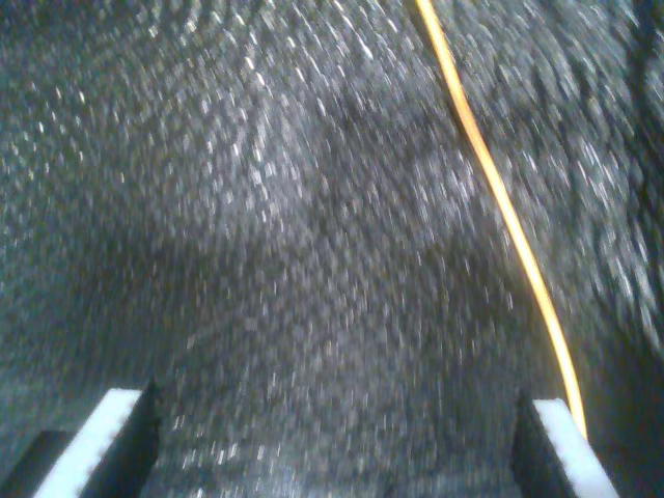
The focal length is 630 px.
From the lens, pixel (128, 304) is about 12.9 inches away.
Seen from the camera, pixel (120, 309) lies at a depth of 12.9 inches.
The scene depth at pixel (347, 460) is 12.7 inches.
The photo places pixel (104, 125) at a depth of 12.9 inches.
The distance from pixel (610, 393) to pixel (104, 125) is 11.5 inches.
